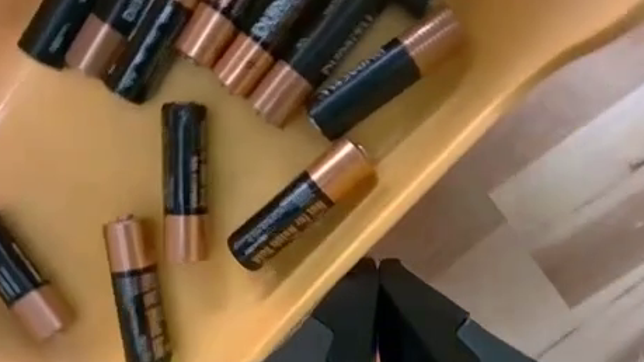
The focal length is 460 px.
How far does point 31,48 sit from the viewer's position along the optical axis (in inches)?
5.50

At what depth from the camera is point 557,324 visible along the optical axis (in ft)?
0.443

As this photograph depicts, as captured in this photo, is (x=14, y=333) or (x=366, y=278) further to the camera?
(x=14, y=333)

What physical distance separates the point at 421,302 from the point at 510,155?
0.075m

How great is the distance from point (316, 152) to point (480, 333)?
84mm

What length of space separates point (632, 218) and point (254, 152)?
0.381 ft

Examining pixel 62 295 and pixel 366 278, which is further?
pixel 62 295

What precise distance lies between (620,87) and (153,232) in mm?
150

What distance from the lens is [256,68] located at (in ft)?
0.438

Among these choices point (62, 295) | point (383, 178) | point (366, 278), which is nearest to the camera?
point (366, 278)

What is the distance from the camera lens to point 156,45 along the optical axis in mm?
137

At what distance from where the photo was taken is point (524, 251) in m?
0.136

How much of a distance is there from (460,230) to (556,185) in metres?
0.031

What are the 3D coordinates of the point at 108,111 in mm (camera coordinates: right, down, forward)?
(-68, -22, 148)

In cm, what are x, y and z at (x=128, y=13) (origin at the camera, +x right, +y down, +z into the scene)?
(-5.7, -4.9, 13.7)

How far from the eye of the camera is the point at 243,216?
5.71 inches

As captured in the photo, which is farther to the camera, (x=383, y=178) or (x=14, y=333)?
(x=14, y=333)

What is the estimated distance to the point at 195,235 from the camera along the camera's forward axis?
0.453 feet

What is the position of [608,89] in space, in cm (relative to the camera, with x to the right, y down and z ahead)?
(8.4, -2.7, 13.1)

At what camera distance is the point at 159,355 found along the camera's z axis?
143 mm

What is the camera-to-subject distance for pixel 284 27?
131 millimetres

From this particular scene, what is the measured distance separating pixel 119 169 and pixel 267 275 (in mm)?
59

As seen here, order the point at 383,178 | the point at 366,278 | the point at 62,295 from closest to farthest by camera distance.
the point at 366,278 < the point at 383,178 < the point at 62,295
